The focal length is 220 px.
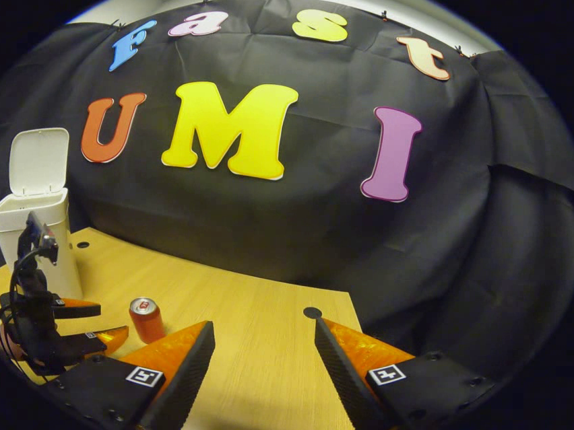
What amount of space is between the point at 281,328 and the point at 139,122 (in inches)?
30.77

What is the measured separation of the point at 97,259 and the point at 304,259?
674 millimetres

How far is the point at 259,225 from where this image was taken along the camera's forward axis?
57.6 cm

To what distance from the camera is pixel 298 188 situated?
53.8cm

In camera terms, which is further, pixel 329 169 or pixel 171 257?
pixel 171 257

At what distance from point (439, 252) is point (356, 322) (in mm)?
389

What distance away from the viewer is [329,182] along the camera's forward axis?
0.534m

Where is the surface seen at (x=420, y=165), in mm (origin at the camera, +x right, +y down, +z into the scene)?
(384, -164, 516)

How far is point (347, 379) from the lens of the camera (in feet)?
0.225

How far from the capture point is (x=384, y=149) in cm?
50.8

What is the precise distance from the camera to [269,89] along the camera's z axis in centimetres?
47.7

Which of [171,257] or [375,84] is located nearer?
[375,84]

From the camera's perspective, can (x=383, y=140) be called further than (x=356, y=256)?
No

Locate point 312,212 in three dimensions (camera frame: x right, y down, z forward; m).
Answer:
(0.068, -0.008, 0.560)

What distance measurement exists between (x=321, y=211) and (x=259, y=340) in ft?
1.289

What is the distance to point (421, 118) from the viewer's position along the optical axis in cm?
48.4

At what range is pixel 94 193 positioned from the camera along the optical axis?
1.756ft

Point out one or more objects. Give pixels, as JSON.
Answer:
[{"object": "lid", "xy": [38, 161]}]
